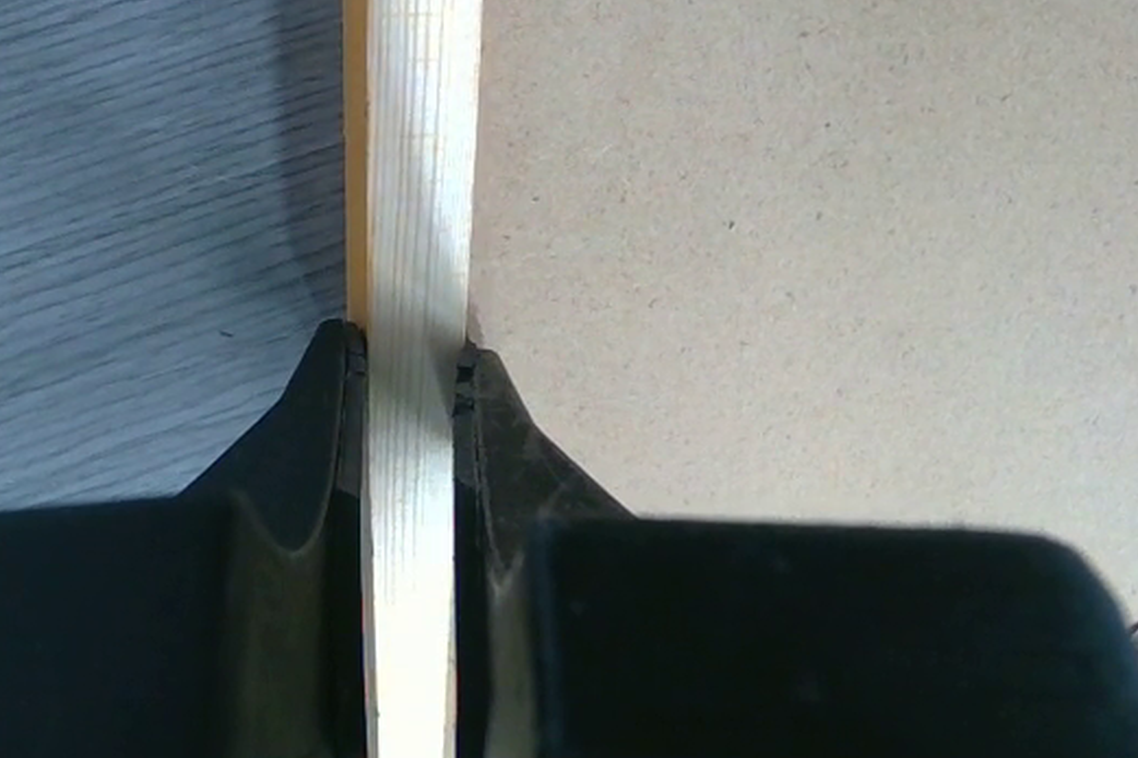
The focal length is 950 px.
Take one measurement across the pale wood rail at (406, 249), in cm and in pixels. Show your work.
Physical size ≈ 1.7 cm
Edges: (350, 249), (470, 249)
Size in pixels = 470 - 350 = 120 px
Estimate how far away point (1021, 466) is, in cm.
20.1
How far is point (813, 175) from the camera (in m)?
0.15
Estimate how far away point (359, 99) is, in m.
0.13
